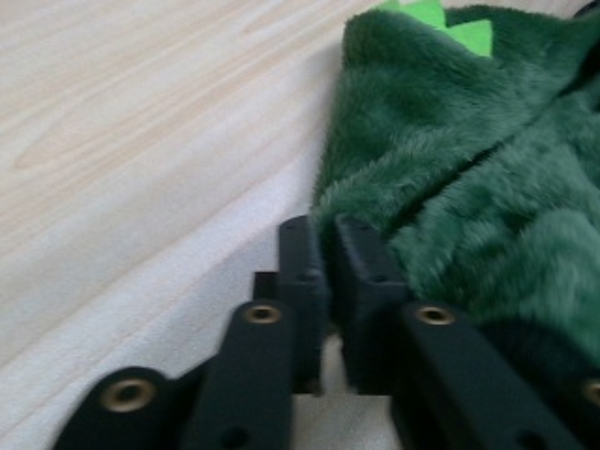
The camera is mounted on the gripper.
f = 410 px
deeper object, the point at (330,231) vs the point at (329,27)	The point at (329,27).
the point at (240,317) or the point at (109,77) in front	The point at (240,317).
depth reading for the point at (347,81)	0.130 m.
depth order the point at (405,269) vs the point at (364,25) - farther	The point at (364,25).
